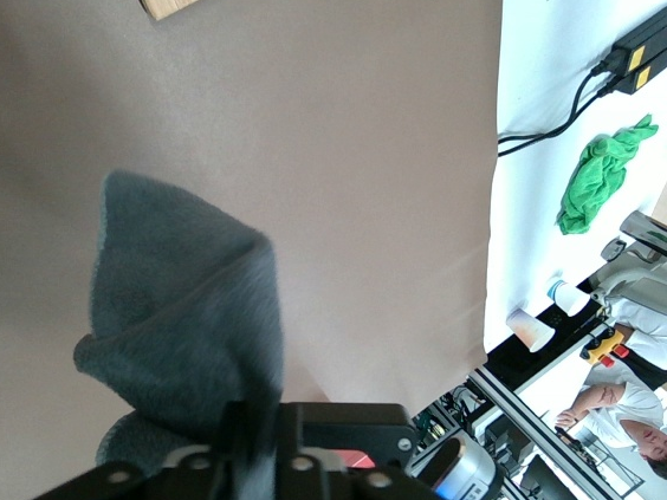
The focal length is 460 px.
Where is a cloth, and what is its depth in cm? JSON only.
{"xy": [188, 328], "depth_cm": 14.1}
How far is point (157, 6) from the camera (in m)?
0.321
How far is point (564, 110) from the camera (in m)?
0.681
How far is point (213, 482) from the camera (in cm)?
11.0
